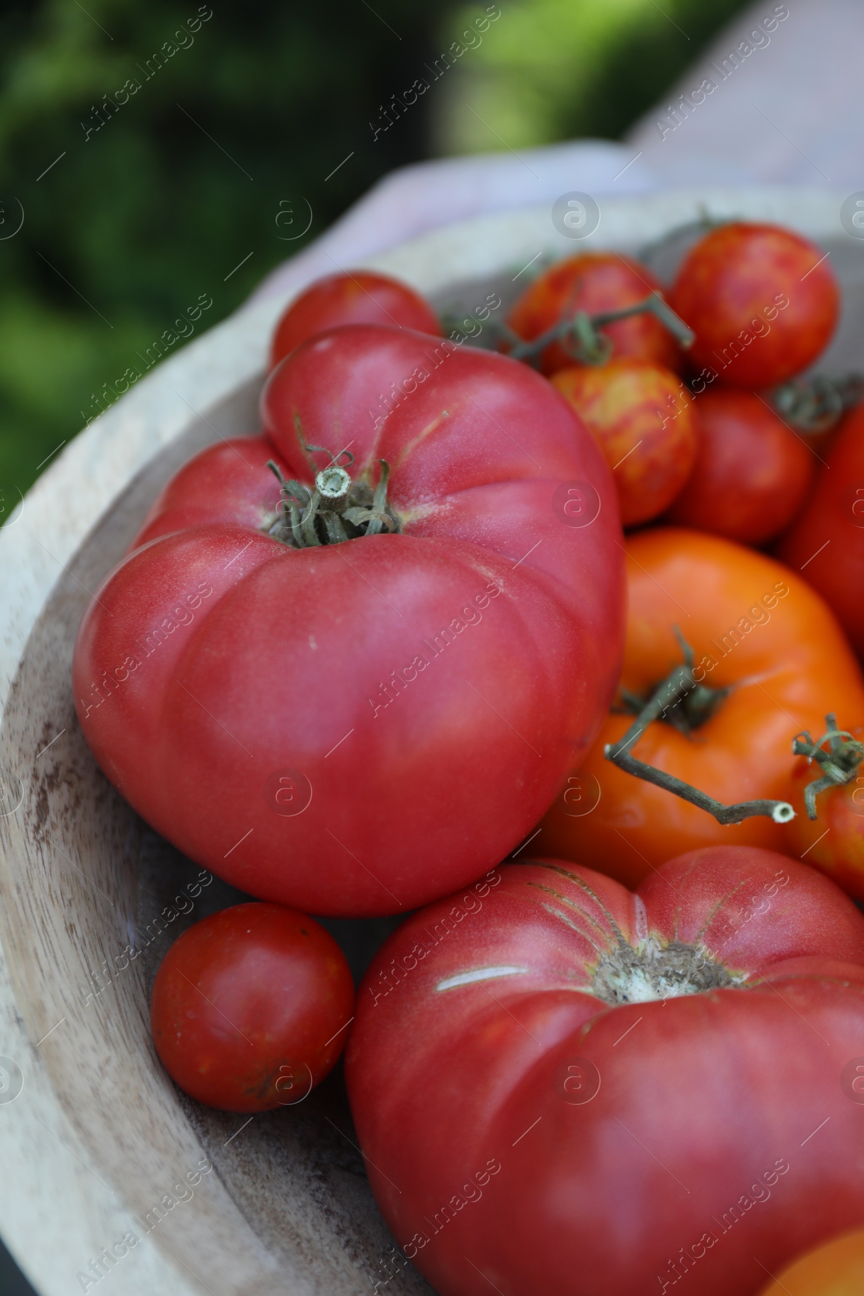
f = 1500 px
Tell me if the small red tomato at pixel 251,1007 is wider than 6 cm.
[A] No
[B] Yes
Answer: [A]
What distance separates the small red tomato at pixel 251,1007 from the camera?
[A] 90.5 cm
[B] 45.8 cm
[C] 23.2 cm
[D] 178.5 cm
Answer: [C]
